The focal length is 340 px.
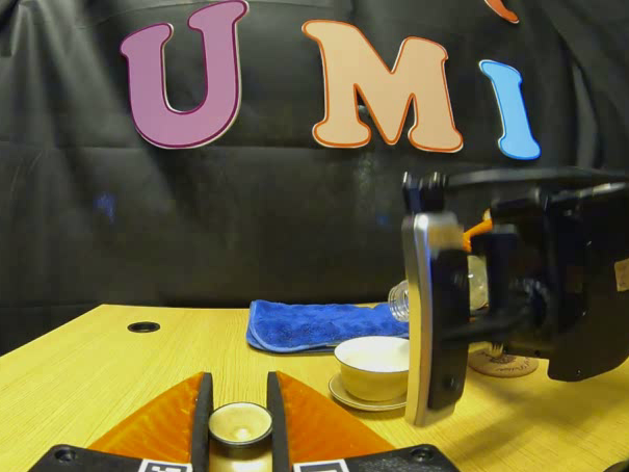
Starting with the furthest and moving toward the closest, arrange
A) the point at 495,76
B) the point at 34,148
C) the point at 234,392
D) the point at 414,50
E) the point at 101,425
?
the point at 495,76 → the point at 414,50 → the point at 34,148 → the point at 234,392 → the point at 101,425

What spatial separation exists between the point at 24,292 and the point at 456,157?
0.92 meters

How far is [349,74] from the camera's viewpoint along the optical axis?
55.1 cm

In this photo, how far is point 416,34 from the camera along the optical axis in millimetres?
597

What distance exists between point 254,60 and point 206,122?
17.5 centimetres

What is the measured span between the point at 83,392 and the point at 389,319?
1.249 ft

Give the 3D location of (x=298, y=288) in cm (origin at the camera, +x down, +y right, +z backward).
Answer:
(11.5, -2.8, -63.3)

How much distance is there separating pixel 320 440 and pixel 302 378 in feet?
0.83

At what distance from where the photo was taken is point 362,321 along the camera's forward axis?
41.7cm

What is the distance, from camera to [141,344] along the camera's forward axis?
38.5 centimetres

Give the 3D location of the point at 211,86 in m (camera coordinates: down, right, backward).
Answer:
(-0.280, -0.157, -0.475)

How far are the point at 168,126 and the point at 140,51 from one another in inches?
7.86

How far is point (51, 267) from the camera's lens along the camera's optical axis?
1.596 feet

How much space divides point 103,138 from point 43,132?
133mm

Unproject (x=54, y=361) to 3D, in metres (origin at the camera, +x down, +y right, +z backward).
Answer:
(0.175, -0.295, -0.276)

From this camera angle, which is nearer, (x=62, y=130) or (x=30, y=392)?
(x=30, y=392)

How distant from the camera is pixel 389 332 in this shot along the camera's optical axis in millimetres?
400

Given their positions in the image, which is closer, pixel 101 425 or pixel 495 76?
pixel 101 425

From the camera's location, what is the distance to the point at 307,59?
55.4 cm

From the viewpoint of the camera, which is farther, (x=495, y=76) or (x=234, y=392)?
(x=495, y=76)

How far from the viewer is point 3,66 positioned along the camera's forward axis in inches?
14.27

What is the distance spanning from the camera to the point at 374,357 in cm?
27.5

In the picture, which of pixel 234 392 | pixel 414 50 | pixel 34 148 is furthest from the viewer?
pixel 414 50
